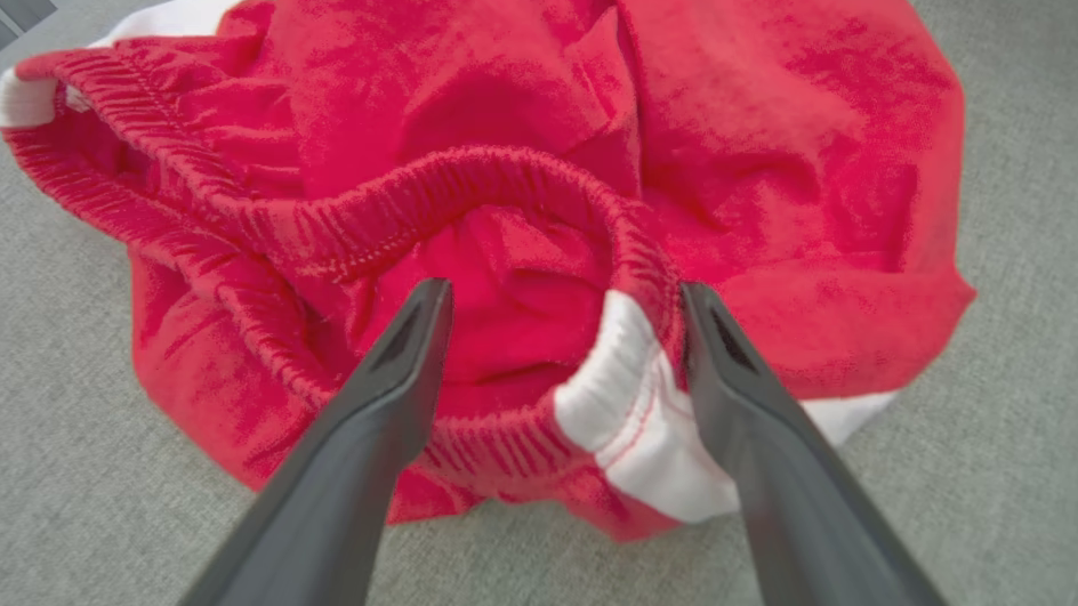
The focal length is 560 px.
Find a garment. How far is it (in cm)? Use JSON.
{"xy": [322, 142], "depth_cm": 13.3}
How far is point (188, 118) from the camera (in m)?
0.148
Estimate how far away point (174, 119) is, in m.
0.146
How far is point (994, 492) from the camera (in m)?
0.124
